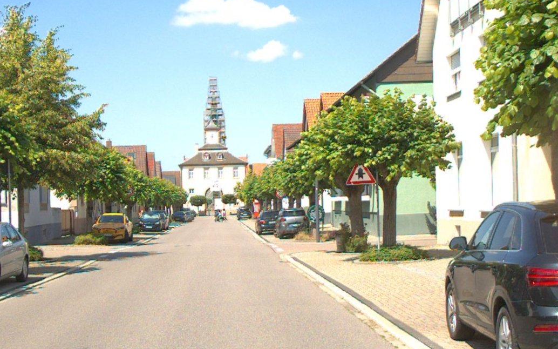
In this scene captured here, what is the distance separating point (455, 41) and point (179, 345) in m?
21.2

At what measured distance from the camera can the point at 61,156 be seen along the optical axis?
2819 cm

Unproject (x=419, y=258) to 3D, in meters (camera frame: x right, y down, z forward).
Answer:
(3.88, 2.22, 24.21)

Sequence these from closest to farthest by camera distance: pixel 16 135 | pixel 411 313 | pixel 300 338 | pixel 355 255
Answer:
pixel 300 338 → pixel 411 313 → pixel 16 135 → pixel 355 255

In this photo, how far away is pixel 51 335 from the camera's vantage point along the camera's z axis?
1131cm

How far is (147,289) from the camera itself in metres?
17.8

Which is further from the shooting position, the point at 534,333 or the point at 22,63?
the point at 22,63

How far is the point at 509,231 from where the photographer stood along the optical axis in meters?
8.81

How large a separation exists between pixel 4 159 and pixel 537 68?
52.7 feet

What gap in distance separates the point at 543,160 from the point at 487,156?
4.07 meters

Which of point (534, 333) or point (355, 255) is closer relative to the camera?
point (534, 333)

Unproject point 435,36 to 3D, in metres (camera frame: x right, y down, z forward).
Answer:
(5.60, -4.71, 31.96)

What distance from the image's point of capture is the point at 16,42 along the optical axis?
29270 millimetres

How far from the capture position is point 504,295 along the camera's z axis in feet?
27.0

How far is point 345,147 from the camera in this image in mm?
23698

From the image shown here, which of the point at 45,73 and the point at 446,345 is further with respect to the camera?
the point at 45,73

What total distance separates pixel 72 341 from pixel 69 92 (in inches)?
795

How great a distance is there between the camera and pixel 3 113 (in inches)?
903

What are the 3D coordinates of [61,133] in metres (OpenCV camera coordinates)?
(-7.34, -1.33, 29.19)

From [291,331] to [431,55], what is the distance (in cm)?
2273

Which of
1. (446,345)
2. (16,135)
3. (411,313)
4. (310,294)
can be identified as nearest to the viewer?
(446,345)

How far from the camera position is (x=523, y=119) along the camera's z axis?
1290cm

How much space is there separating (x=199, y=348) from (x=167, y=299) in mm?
5312
